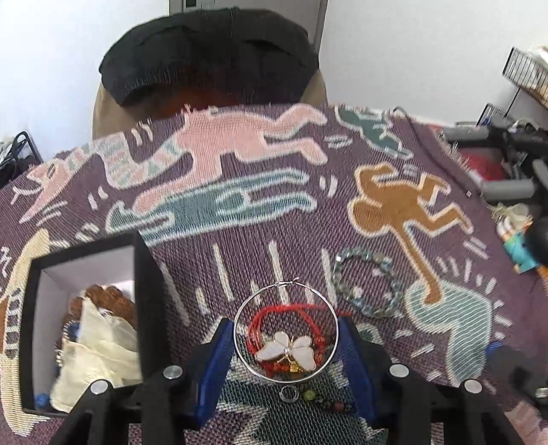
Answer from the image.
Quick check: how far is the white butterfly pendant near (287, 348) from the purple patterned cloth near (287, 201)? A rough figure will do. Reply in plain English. The white butterfly pendant near (287, 348) and the purple patterned cloth near (287, 201) are 6 in apart.
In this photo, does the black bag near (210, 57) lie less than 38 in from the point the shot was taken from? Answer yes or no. Yes
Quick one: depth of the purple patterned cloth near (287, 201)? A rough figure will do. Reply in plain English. Seen from the camera, the purple patterned cloth near (287, 201) lies at a depth of 10 in.
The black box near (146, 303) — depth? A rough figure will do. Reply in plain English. The z-distance from the camera to the black box near (146, 303) is 6 in.
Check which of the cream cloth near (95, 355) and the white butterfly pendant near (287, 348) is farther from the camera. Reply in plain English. Comparing the cream cloth near (95, 355) with the white butterfly pendant near (287, 348), the object at greater depth is the white butterfly pendant.
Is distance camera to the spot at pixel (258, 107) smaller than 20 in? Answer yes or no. Yes
